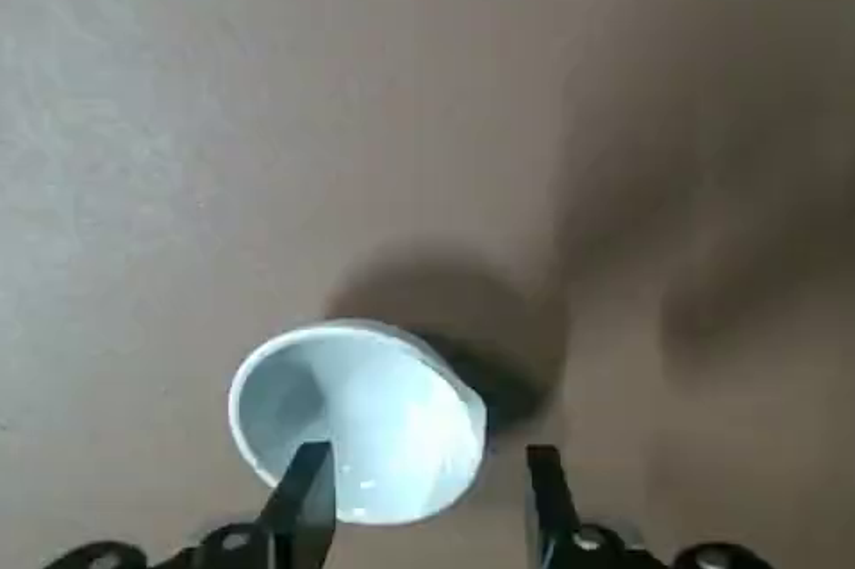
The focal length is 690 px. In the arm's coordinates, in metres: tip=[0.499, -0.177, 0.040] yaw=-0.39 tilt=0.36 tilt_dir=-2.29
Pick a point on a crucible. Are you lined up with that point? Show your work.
Crucible: at (404, 427)
Going straight down, the gripper lands at: (444, 419)
Error right in the image ≈ -0.012 m
Error up in the image ≈ -0.009 m
Image right, in the arm's axes = (cos(yaw), sin(yaw)) = (cos(-0.39), sin(-0.39)) = (0.925, -0.380)
Image up, in the arm's axes = (-sin(yaw), cos(yaw)) = (0.380, 0.925)
Move = error right * image right + error up * image up = -0.012 * (0.925, -0.380) + (-0.009) * (0.380, 0.925) = (-0.015, -0.004) m
Target = tip + move = (0.499, -0.177) + (-0.015, -0.004) = (0.484, -0.181) m
Length of the move = sqrt((-0.015)^2 + (-0.004)^2) = 0.016 m
Lined up (within 0.02 m)? 0.016 < 0.02, so yes
